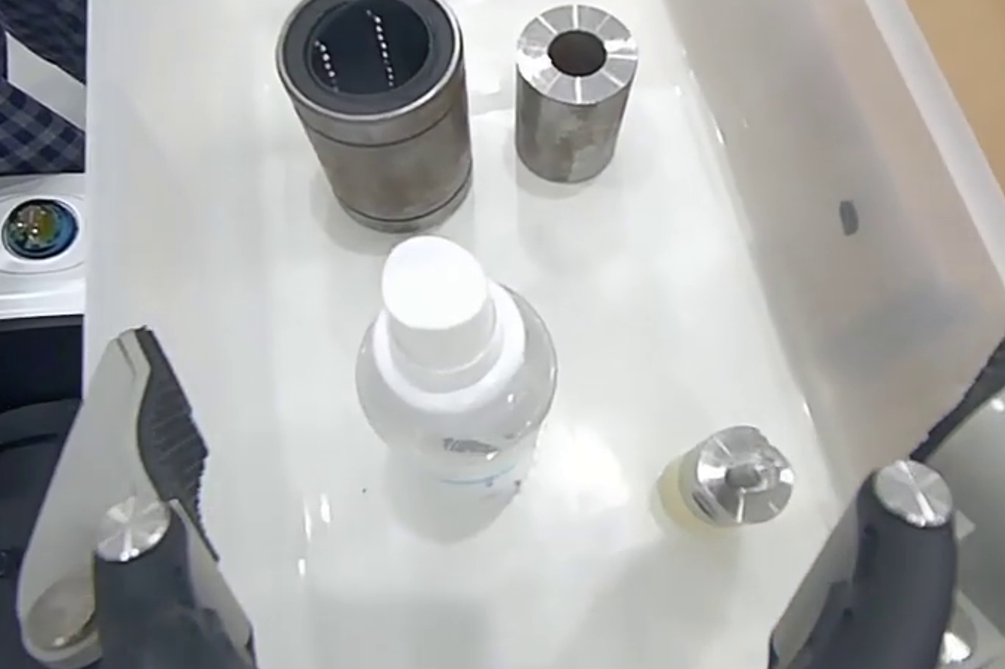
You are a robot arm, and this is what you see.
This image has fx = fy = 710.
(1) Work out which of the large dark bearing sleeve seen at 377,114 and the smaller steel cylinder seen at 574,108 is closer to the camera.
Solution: the large dark bearing sleeve
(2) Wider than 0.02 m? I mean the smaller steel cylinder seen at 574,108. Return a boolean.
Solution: true
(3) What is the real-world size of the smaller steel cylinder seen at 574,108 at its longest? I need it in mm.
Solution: 60 mm
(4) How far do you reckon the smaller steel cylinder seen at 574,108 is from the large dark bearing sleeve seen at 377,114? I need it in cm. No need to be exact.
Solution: 6 cm
